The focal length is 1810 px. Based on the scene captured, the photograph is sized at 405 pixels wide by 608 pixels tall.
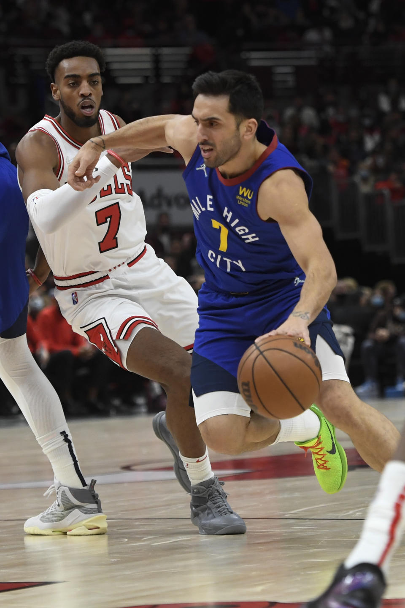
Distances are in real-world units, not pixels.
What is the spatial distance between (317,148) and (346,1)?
956 centimetres

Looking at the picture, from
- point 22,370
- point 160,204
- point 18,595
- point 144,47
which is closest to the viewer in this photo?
point 18,595

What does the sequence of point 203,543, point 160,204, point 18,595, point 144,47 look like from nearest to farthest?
point 18,595 < point 203,543 < point 160,204 < point 144,47

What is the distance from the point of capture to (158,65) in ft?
122

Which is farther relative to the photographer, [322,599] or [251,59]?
[251,59]

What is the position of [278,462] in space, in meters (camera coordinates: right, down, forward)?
(0.55, 1.14, 12.97)

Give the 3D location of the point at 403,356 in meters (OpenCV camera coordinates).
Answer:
(3.00, 0.78, 26.95)

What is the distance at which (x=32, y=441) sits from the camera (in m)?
18.6

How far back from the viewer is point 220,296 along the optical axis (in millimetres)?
8062

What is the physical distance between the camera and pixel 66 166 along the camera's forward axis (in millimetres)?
9039

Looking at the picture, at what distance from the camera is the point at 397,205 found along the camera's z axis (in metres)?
33.7

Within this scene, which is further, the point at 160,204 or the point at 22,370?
the point at 160,204

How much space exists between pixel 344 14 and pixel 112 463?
101ft

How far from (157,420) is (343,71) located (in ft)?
106

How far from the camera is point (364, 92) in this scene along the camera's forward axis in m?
40.8

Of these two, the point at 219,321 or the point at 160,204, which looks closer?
the point at 219,321

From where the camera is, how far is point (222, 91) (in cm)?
712

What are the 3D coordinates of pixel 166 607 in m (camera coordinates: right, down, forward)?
(-0.10, 0.87, 5.16)

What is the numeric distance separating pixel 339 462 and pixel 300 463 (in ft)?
14.7

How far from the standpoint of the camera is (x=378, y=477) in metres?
10.7

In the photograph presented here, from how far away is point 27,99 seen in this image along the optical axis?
32719mm

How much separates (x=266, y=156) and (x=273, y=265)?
1.86 ft

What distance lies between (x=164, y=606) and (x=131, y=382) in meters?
20.8
